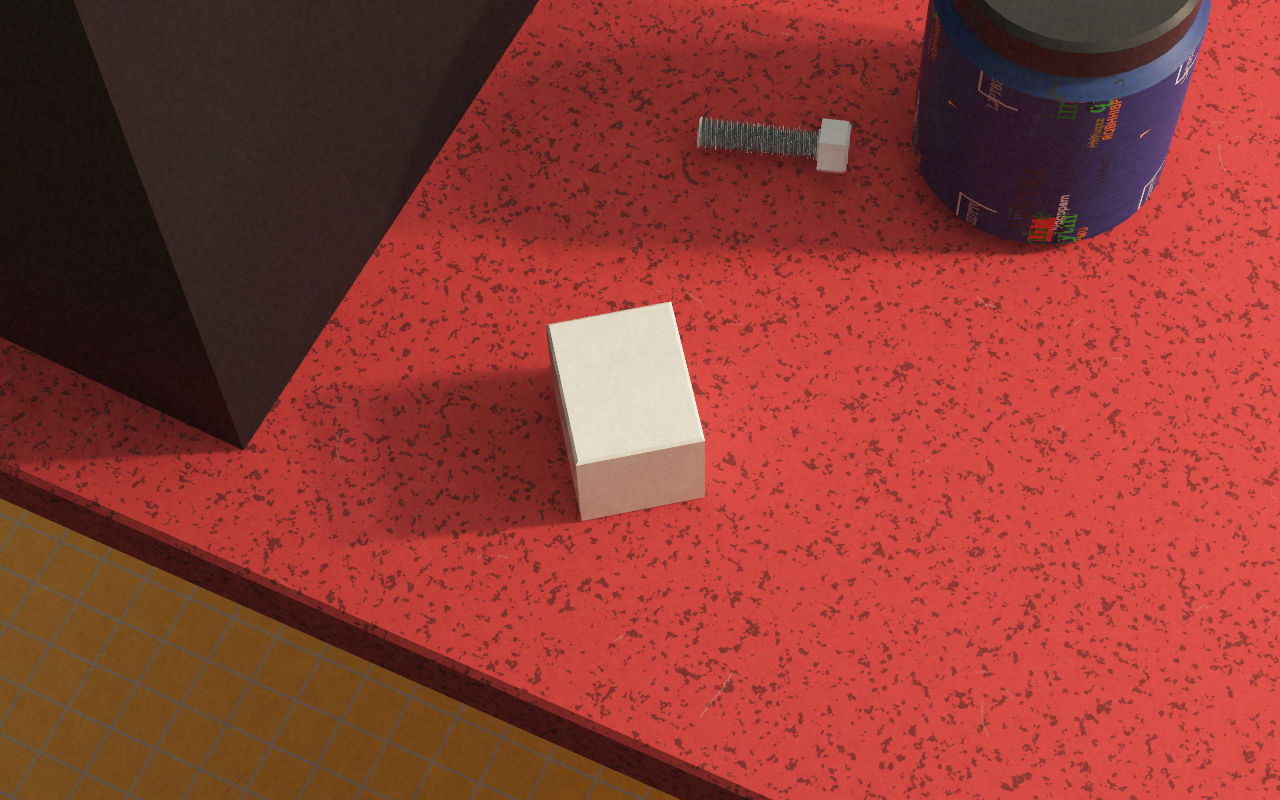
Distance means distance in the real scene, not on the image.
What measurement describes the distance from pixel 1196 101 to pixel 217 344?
315 millimetres

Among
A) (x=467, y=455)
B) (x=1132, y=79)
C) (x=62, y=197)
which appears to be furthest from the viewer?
(x=467, y=455)

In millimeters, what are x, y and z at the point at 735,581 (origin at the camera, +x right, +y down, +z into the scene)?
(27, 51, 667)

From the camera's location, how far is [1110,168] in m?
0.678

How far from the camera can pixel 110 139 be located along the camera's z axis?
553 mm

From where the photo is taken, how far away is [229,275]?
0.632 metres

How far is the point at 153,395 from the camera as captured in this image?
2.258 feet

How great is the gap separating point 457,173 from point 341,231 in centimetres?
5.7

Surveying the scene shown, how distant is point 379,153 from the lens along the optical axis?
2.276 feet

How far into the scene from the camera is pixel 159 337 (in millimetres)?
646

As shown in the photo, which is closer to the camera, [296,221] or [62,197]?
[62,197]

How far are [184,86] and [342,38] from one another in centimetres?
8.1

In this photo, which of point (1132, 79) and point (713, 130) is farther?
point (713, 130)

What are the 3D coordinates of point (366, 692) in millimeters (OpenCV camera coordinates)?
(-166, 177, 1435)

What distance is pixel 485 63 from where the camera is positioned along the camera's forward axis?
74.4cm

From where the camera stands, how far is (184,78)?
22.19 inches

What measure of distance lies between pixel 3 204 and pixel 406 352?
0.441 feet

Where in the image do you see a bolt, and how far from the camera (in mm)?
(782, 140), 724 mm
